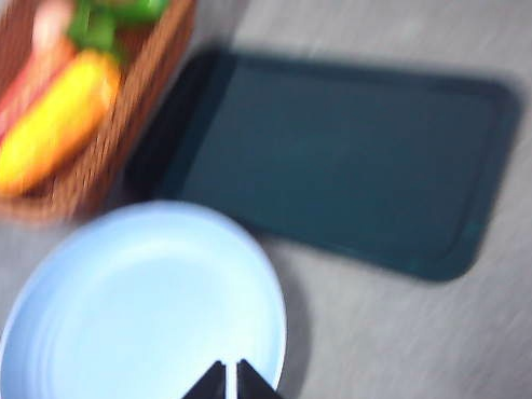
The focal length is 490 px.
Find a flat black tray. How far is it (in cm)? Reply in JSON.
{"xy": [350, 162], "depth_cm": 34.4}
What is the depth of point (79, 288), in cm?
36.0
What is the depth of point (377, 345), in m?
0.291
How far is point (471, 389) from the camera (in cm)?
26.7
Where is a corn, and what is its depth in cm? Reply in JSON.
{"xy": [58, 121], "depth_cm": 38.1}
